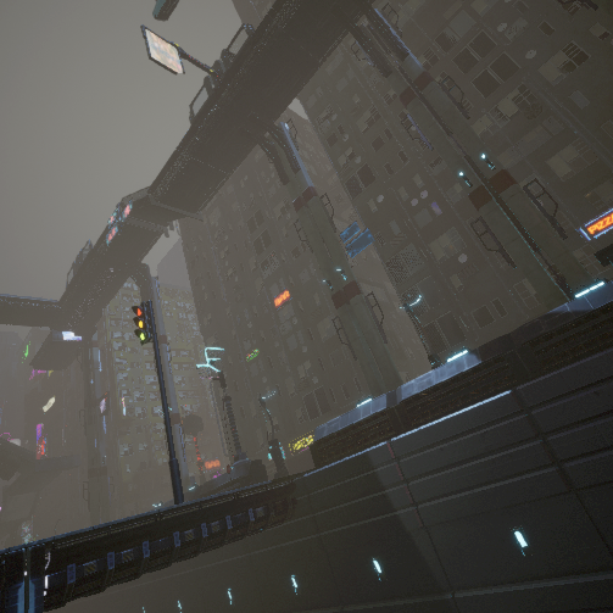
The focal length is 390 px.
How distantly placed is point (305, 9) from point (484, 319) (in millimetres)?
24126

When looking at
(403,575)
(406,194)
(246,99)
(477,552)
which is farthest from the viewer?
(406,194)

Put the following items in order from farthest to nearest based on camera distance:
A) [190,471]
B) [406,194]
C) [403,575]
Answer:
[190,471]
[406,194]
[403,575]

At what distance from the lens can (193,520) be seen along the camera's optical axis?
55.9ft

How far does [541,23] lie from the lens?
88.4ft

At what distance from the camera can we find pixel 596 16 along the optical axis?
24755 mm

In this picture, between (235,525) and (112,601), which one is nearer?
(235,525)

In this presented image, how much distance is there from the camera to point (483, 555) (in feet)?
51.2

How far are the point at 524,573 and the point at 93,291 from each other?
48862 millimetres

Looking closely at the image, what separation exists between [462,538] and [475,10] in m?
35.8

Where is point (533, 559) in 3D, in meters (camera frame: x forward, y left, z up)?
(14.55, -7.95, -8.93)

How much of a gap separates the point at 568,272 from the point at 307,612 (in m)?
21.0

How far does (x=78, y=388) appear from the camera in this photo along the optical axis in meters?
73.2

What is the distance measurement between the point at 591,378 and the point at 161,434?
68342mm

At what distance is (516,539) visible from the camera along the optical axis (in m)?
14.8

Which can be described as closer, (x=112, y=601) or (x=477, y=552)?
(x=477, y=552)

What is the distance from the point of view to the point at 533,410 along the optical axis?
592 inches

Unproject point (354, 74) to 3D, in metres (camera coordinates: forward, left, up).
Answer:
(37.15, -4.47, 22.41)

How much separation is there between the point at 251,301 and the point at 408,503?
2875 centimetres

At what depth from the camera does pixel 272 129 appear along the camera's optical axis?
3174 cm

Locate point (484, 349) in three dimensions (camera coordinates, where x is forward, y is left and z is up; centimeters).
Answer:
(1714, -753, -178)

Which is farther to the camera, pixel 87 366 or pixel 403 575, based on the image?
pixel 87 366

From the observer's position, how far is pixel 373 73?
36158mm
